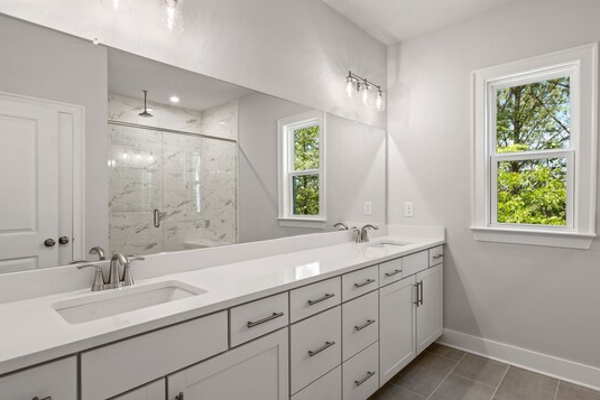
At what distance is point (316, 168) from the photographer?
2386 millimetres

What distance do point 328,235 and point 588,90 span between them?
6.37 ft

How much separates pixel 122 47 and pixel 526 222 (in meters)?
2.69

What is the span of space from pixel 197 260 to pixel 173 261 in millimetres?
131

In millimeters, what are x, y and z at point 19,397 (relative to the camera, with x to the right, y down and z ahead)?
(-626, 443, 792)

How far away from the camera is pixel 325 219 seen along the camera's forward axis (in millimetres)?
2470

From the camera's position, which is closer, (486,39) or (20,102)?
(20,102)

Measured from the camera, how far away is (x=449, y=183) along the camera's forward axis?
105 inches

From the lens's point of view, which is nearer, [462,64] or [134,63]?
[134,63]

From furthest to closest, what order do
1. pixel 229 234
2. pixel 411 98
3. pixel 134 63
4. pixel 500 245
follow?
1. pixel 411 98
2. pixel 500 245
3. pixel 229 234
4. pixel 134 63

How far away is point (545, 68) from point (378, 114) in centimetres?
126

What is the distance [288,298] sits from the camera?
4.54 ft

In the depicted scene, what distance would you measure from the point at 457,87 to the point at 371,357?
6.95 ft

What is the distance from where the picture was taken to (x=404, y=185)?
116 inches

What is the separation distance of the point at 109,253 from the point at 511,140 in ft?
8.75

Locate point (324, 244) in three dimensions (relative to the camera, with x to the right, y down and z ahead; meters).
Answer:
(0.18, 0.33, 2.43)

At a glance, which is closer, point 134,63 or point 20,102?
point 20,102

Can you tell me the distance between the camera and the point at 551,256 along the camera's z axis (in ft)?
7.23

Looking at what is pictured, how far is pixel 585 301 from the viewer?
208cm

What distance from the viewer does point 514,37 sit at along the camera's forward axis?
7.72 feet

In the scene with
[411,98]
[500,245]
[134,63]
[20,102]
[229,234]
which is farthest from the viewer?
[411,98]

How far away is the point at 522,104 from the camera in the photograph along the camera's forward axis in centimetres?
241

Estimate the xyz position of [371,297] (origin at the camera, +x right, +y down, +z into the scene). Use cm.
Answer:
(40, 55, 185)
